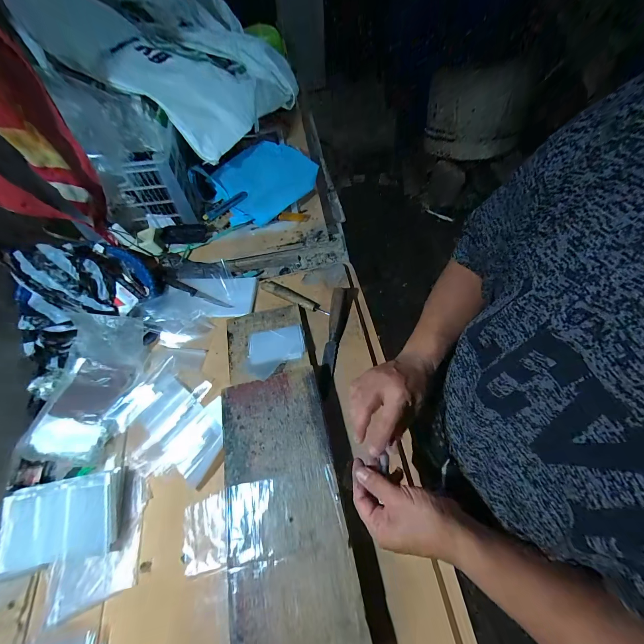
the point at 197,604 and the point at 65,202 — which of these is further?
the point at 65,202

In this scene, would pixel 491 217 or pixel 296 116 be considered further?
pixel 296 116

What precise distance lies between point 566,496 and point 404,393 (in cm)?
16.2

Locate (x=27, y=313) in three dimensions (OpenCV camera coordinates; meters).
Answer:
(-0.596, -0.018, 0.567)

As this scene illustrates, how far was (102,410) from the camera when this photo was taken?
55.3 centimetres

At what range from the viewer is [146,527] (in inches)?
18.68

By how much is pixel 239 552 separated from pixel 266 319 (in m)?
0.397

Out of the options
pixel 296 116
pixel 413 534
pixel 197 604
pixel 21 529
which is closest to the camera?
pixel 413 534

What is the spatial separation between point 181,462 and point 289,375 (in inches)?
10.10

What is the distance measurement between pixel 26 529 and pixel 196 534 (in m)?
0.291

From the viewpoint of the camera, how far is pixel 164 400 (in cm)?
56.4

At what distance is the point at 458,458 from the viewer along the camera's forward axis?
0.338 metres

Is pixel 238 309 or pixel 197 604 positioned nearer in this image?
pixel 197 604

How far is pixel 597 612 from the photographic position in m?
0.226

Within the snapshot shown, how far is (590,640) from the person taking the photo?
0.740ft

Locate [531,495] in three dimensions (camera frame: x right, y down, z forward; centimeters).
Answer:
(20.2, 16.8, 27.0)

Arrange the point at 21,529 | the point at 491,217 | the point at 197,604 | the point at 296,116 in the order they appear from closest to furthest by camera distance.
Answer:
the point at 491,217 → the point at 197,604 → the point at 21,529 → the point at 296,116

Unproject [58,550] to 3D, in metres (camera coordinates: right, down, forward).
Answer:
(-0.437, 0.378, 0.463)

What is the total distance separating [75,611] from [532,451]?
0.679m

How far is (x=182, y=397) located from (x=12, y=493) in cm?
31.5

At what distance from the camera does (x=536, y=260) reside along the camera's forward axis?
0.830ft

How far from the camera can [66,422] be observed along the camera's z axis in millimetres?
533

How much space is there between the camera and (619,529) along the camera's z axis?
7.41 inches
